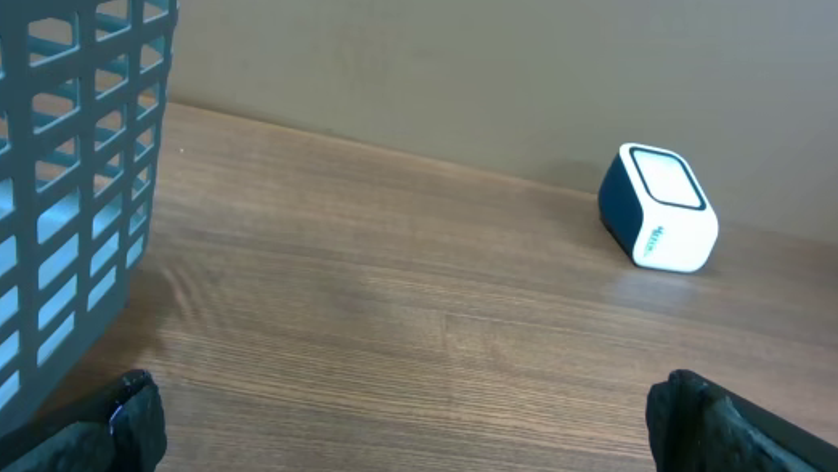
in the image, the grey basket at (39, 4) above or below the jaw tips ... above
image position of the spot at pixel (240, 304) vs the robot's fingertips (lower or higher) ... higher
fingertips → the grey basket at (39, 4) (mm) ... 150
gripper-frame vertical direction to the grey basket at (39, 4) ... up
